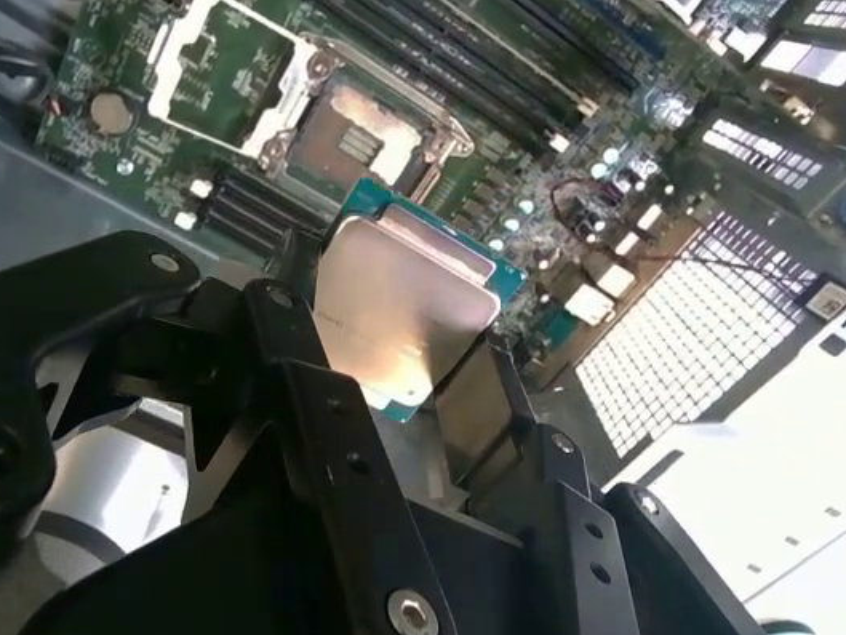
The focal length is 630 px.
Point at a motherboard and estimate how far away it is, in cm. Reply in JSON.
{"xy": [517, 90], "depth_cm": 31.0}
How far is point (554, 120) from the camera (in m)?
0.315
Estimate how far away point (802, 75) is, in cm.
27.4
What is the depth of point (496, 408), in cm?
13.1
